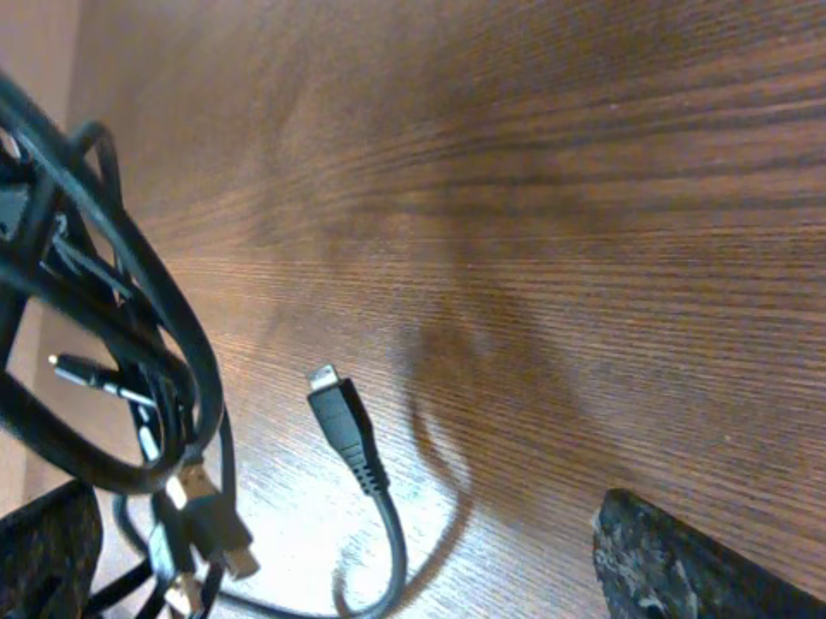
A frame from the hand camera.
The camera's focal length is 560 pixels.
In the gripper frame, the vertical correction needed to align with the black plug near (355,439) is 5cm down.
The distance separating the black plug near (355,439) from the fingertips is 9cm.
